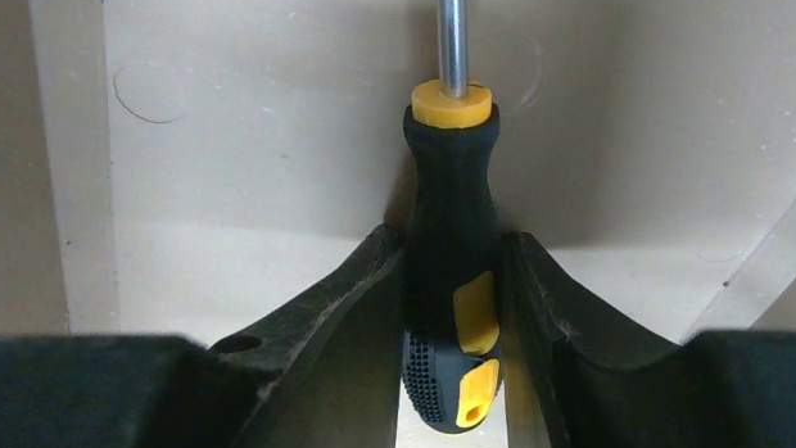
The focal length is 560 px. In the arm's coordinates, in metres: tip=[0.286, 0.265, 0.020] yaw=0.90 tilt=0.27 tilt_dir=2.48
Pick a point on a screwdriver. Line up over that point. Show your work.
Screwdriver: pixel (452, 374)
Where the gripper would land: (454, 235)
Gap right in the picture ≈ 0.000 m
Gap up in the picture ≈ -0.018 m
Picture right, in the arm's axes = (cos(yaw), sin(yaw)) = (cos(0.90), sin(0.90)) = (0.622, 0.783)
Picture up, in the arm's axes = (-sin(yaw), cos(yaw)) = (-0.783, 0.622)
Move = gap right · picture right + gap up · picture up = 0.000 · (0.622, 0.783) + (-0.018) · (-0.783, 0.622) = (0.014, -0.011) m
Goal = tip + move = (0.286, 0.265) + (0.014, -0.011) = (0.300, 0.254) m
Distance to move = √(0.014² + (-0.011)²) = 0.018 m
Lined up before the move (within 0.02 m)? 0.018 < 0.02, so yes
